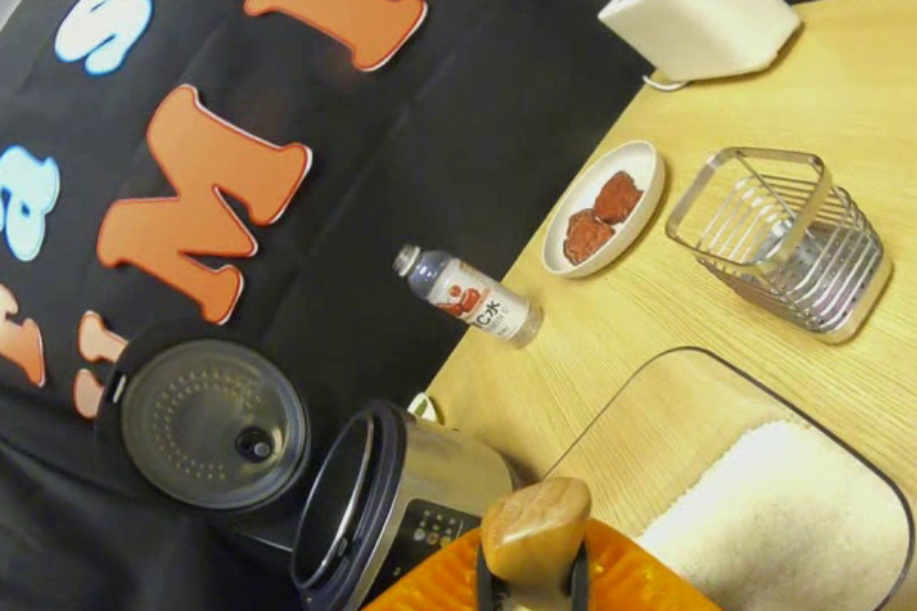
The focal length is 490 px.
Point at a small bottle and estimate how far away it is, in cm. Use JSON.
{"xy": [443, 277], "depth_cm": 53.9}
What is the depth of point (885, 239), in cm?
24.1
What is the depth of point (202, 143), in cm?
61.6
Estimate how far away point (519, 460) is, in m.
0.481
